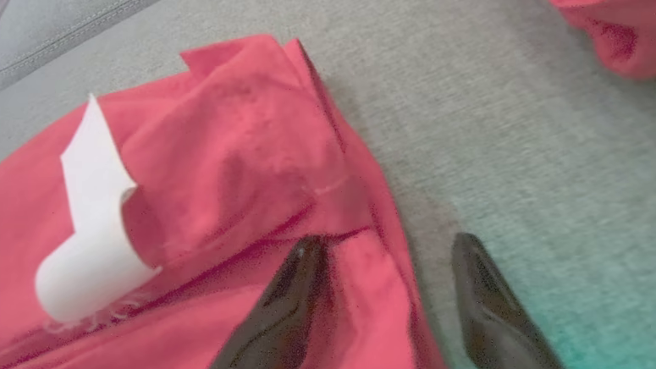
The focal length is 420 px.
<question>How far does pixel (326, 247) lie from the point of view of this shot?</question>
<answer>Pixel (326, 247) lies at roughly 10.4 cm from the camera.</answer>
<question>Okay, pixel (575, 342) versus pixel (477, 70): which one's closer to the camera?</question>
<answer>Depth-wise, of pixel (575, 342) and pixel (477, 70), the nearer is pixel (575, 342).</answer>
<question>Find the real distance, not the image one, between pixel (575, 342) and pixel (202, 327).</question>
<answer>Going straight from pixel (575, 342) to pixel (202, 327) covers 8.5 cm.</answer>
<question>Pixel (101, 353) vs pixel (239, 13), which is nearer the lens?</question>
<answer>Of pixel (101, 353) and pixel (239, 13), nearest the camera position is pixel (101, 353).</answer>
